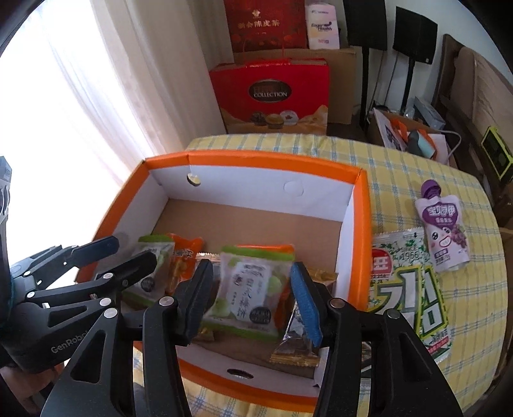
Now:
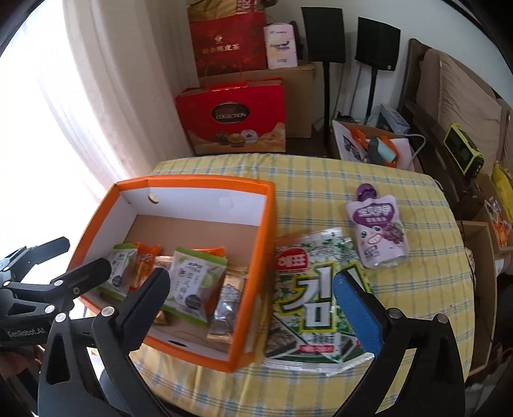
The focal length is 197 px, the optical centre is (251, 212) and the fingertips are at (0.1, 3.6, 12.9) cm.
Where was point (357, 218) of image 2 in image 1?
[427, 217]
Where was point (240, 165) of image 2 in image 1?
[296, 146]
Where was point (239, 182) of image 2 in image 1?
[317, 165]
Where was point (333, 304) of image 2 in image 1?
[418, 314]
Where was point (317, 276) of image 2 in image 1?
[401, 282]
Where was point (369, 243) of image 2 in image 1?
[440, 245]
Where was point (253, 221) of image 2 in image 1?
[327, 214]
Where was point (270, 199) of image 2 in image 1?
[363, 189]
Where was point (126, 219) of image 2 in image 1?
[155, 204]
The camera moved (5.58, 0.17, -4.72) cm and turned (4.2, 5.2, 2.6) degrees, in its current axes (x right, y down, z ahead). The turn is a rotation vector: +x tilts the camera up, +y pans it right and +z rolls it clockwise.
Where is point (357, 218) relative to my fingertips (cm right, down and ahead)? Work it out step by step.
Match in image 1: (427, 217)
Lens distortion: too large to triangulate
Depth by eye ≈ 22.7 cm
Right of the camera ≈ 13.5 cm
Down from the camera ≈ 0.7 cm
Offset = (right, down, depth) − fingertips = (13.5, 0.7, 22.7) − (0.1, 3.6, 12.9) = (13.4, -2.9, 9.8) cm
Between the fingers? no
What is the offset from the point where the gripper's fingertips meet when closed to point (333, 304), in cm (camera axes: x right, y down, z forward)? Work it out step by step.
Match in image 1: (418, 314)
Lens distortion: too large to triangulate
Depth by eye ≈ 15.4 cm
Right of the camera ≈ 7.4 cm
Down from the camera ≈ 8.3 cm
Offset = (right, down, depth) − fingertips = (7.4, 8.3, 15.4) − (0.1, 3.6, 12.9) = (7.3, 4.7, 2.5) cm
Between the fingers? no
